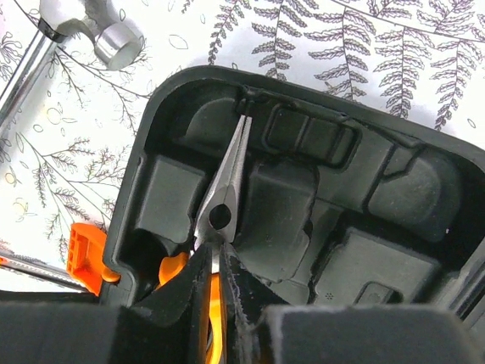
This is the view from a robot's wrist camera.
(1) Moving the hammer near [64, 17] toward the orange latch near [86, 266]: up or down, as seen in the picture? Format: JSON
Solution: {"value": "down"}
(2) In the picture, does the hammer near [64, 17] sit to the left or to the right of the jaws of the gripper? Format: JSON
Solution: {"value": "left"}
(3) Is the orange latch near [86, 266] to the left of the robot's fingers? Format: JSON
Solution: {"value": true}
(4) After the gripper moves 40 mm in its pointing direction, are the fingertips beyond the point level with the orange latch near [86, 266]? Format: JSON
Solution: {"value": true}
